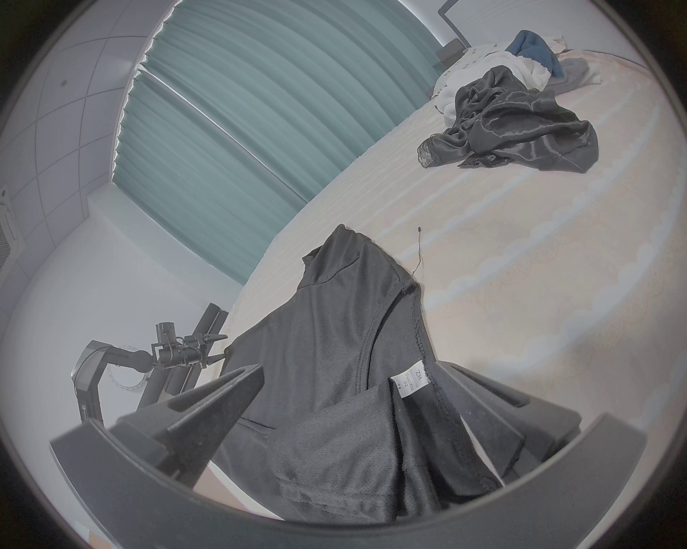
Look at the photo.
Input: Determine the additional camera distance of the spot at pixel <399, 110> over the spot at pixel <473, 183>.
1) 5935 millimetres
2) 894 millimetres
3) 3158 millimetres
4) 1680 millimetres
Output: 2) 894 millimetres
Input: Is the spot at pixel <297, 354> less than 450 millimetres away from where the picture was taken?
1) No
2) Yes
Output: 2) Yes
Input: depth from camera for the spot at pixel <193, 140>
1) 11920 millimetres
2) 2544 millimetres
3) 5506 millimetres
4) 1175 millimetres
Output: 4) 1175 millimetres
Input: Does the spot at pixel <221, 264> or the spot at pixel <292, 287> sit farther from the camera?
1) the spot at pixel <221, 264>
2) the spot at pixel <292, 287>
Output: 1) the spot at pixel <221, 264>
